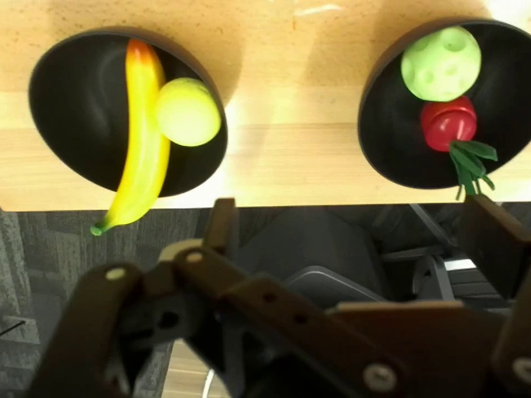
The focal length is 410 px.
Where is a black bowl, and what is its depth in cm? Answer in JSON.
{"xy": [511, 93], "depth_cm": 38.2}
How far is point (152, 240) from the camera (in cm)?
158.3
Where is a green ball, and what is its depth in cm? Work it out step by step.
Position in the image: (442, 58)
Endpoints: (429, 35), (455, 98)
Apparent span = √((455 - 429)² + (98 - 35)²) = 68 px
Physical span ≈ 5.7 cm
Distance = focal length · physical span / apparent span = 410 · 5.7 / 68 = 34.4 cm
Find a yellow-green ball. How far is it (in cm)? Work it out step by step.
Position in the image: (189, 119)
Endpoints: (170, 81), (202, 144)
Apparent span = √((202 - 170)² + (144 - 81)²) = 71 px
Physical span ≈ 5.7 cm
Distance = focal length · physical span / apparent span = 410 · 5.7 / 71 = 32.9 cm
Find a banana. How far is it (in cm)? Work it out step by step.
Position in the image: (149, 144)
Endpoints: (123, 224), (157, 57)
Apparent span = √((157 - 123)² + (224 - 57)²) = 170 px
Physical span ≈ 15.3 cm
Distance = focal length · physical span / apparent span = 410 · 15.3 / 170 = 36.9 cm
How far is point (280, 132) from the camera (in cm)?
43.3
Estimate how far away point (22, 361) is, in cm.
220.5
